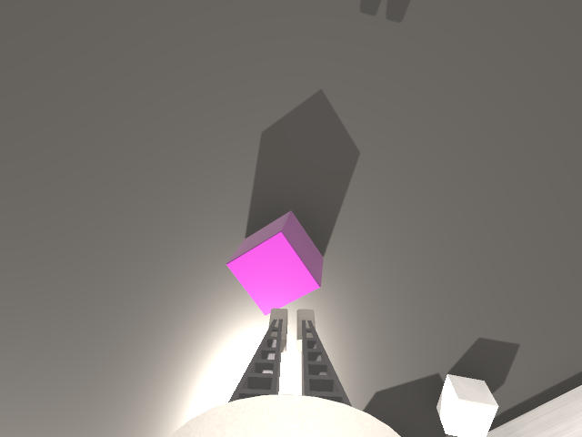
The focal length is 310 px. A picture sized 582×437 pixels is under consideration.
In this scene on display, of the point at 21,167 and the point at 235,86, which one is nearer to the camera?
the point at 235,86

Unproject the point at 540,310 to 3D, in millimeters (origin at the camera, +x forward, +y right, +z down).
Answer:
(243, 195, 72)

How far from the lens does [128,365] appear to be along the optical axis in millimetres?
321

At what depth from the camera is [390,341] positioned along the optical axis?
0.27 metres

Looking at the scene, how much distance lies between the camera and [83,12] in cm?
22.2

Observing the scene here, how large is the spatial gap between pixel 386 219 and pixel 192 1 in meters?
0.20

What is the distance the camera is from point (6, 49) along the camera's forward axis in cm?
23.8

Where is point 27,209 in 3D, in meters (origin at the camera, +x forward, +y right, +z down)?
(0.280, -0.237, -0.008)

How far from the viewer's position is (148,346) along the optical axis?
0.31 metres

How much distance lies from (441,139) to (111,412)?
429 mm

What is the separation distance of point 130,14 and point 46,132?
0.391 ft

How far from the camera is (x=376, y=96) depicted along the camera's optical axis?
0.21 m

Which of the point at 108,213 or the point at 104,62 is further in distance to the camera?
the point at 108,213

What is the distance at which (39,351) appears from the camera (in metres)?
0.33

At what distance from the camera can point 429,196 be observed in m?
0.23

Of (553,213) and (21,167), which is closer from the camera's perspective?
(553,213)

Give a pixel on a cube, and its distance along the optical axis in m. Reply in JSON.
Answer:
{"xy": [277, 264], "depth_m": 0.209}

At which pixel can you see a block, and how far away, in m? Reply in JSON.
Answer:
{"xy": [466, 407], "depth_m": 0.247}

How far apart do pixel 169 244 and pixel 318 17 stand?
208mm
